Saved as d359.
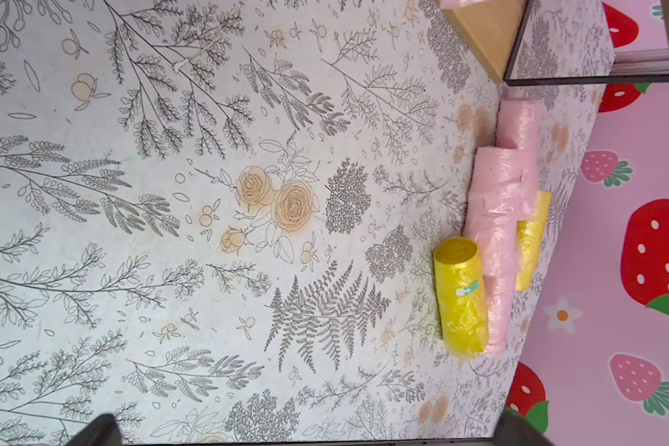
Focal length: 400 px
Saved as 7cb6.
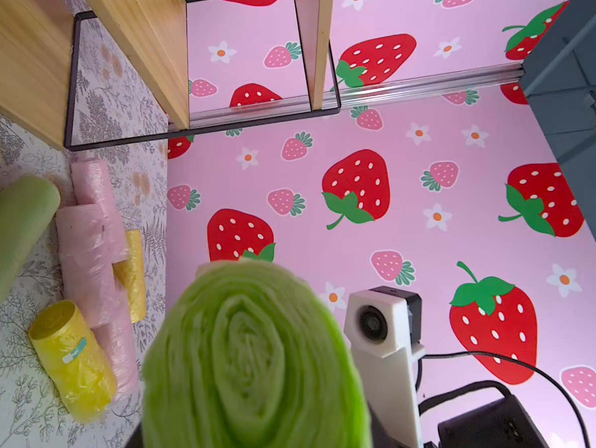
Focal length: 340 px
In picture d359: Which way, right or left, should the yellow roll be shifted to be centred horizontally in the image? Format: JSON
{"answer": "left"}
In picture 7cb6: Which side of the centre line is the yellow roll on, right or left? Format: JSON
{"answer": "left"}
